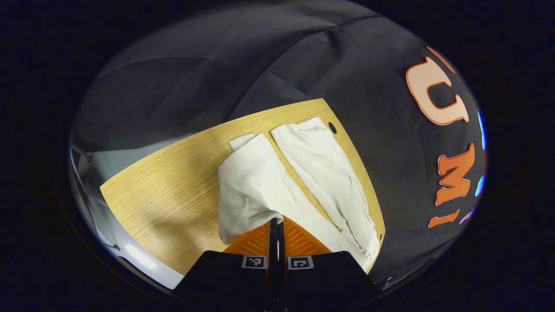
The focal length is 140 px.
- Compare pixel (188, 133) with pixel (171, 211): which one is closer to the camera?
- pixel (171, 211)
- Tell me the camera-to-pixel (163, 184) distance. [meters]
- 0.129 m
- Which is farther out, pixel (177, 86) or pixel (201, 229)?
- pixel (177, 86)
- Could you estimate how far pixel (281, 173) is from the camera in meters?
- 0.243 m
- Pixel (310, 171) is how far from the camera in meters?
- 0.303 m
